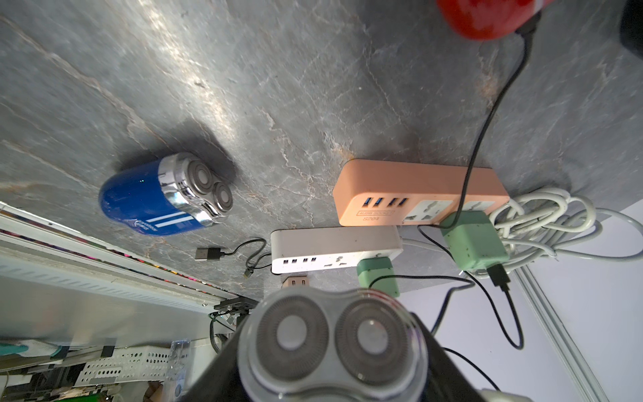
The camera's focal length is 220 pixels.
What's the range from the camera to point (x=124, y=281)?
~30.1 cm
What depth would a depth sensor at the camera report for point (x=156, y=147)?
~14.3 cm
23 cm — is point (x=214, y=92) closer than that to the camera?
yes
